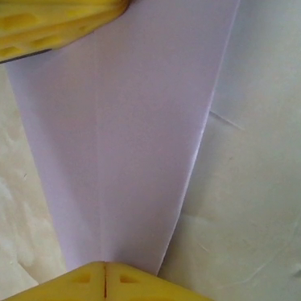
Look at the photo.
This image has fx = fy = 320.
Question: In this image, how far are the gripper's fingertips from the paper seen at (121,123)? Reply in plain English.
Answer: The fingertips are 4.6cm from the paper seen at (121,123).

